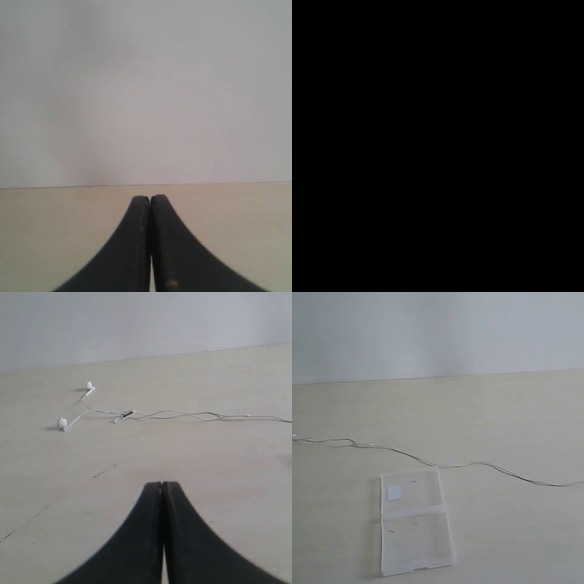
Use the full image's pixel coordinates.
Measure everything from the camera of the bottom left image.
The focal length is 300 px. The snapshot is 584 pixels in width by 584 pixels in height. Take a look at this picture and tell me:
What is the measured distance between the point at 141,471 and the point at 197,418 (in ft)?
0.467

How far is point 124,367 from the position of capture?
63.1 cm

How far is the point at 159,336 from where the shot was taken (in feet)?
2.084

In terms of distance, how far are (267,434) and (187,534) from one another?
1.262ft

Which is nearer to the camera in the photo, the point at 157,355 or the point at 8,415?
the point at 8,415

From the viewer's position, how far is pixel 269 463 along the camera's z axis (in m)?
0.379

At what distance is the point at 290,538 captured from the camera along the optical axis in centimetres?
29.7

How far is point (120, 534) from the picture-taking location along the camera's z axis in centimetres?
8.1

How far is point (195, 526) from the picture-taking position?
0.274 feet

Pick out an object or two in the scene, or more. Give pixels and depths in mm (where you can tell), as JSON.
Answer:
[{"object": "earbuds", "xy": [62, 423], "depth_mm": 466}, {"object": "cable", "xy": [232, 416]}, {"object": "remote", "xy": [125, 415], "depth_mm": 486}]

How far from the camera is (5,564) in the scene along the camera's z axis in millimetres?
296

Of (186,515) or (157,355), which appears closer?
(186,515)

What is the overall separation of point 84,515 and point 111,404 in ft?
0.750

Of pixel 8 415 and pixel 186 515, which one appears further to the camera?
pixel 8 415

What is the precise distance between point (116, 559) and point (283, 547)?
0.272m

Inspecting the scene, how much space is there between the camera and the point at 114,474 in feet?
1.252

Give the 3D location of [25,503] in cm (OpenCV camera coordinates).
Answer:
(-13.7, 7.4, 35.4)

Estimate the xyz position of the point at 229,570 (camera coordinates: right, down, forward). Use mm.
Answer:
(17, 27, 62)
